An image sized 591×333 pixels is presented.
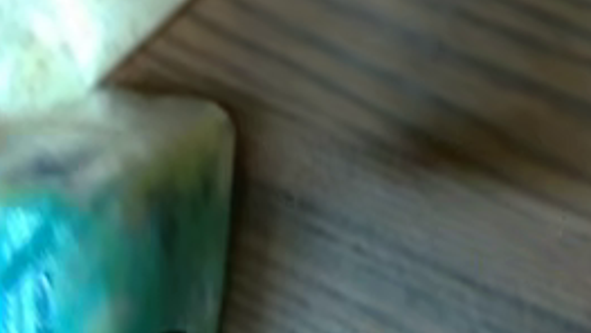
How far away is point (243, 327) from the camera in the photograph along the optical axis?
0.475ft

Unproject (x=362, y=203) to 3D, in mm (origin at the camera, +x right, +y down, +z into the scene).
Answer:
(12, 6, 130)

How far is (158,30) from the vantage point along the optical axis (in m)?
0.13

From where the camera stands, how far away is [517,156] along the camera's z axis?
0.12 m

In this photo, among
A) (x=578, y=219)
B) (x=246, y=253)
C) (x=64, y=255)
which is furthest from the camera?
(x=246, y=253)

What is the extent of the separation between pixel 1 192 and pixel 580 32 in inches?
3.40

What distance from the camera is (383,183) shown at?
12.8 cm

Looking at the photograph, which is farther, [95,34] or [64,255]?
[95,34]

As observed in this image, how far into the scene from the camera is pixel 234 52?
0.13 metres

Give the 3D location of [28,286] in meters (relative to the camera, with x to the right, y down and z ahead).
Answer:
(-0.032, 0.014, 0.089)

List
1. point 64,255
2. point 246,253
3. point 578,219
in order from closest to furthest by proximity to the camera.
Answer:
point 64,255 → point 578,219 → point 246,253

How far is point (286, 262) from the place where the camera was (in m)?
0.14

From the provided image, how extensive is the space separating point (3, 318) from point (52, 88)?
0.05 metres

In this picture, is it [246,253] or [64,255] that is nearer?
[64,255]

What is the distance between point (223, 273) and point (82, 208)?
2.00 inches

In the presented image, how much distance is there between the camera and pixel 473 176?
0.12 metres

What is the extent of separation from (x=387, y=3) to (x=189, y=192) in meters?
0.04

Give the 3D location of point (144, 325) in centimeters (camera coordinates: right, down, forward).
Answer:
(-2.1, 2.2, 10.2)

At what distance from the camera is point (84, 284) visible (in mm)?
91

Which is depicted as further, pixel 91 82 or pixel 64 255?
pixel 91 82

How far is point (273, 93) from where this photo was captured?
0.13 m

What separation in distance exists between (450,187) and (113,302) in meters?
0.06
